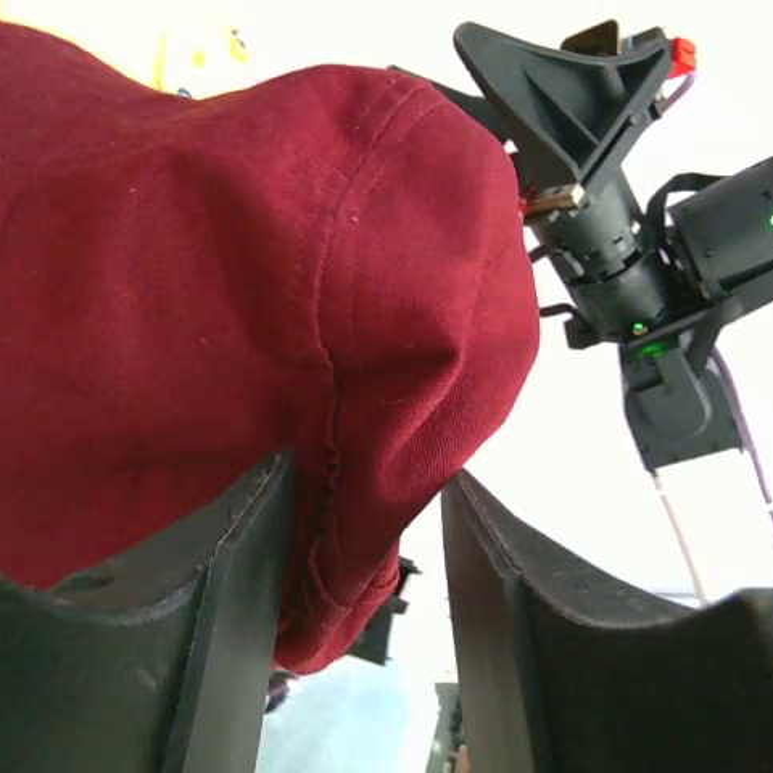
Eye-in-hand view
### Is the robot's tool lined up with the maroon hat, allowing 30 mm of error?
No

### What is the depth value of the maroon hat in millimeters? A rough figure will do.
Close to 136 mm.

